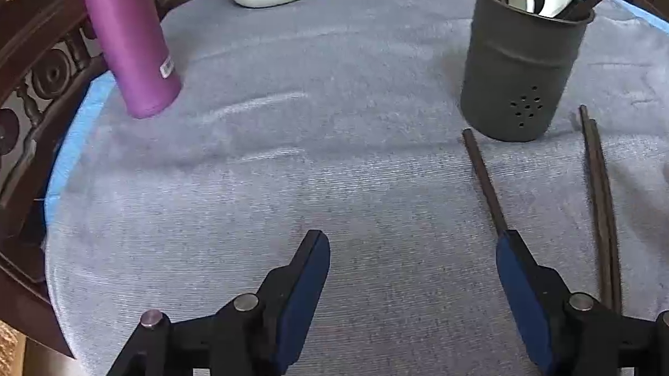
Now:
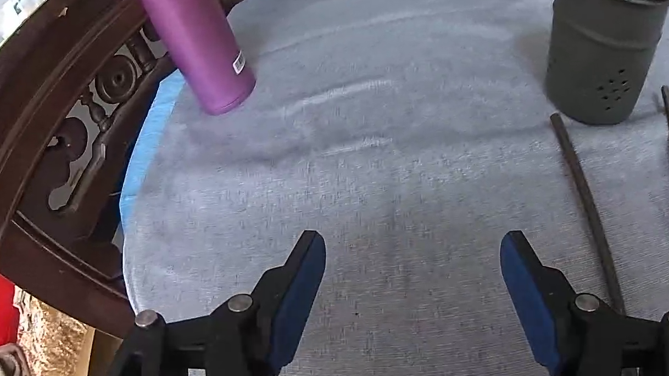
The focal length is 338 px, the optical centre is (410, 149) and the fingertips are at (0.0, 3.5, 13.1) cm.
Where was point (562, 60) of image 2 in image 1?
[477, 77]
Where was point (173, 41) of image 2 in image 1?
[108, 41]
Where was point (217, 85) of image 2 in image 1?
[145, 88]
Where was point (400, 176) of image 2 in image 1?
[310, 185]
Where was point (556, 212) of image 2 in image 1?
[464, 224]
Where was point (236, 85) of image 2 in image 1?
[163, 90]
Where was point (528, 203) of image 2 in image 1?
[437, 215]
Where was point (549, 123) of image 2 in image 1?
[461, 138]
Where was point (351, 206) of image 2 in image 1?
[262, 213]
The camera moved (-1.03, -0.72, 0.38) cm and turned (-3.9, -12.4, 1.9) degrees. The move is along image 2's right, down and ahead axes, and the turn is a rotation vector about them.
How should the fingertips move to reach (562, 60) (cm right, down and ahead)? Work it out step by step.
In image 1: (477, 77)
Lens distortion: too large to triangulate
Depth by eye ≈ 20.0 cm
Right of the camera ≈ 10.0 cm
Down from the camera ≈ -5.8 cm
Offset = (right, down, depth) - fingertips = (10.0, -5.8, 20.0) - (0.0, 3.5, 13.1) = (10.0, -9.3, 6.9) cm
Between the fingers? no
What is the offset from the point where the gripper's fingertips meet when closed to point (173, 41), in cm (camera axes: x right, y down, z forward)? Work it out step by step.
In image 1: (108, 41)
Lens distortion: too large to triangulate
Depth by eye ≈ 22.3 cm
Right of the camera ≈ -20.1 cm
Down from the camera ≈ -9.1 cm
Offset = (right, down, depth) - fingertips = (-20.1, -9.1, 22.3) - (0.0, 3.5, 13.1) = (-20.1, -12.6, 9.2) cm
Between the fingers? no
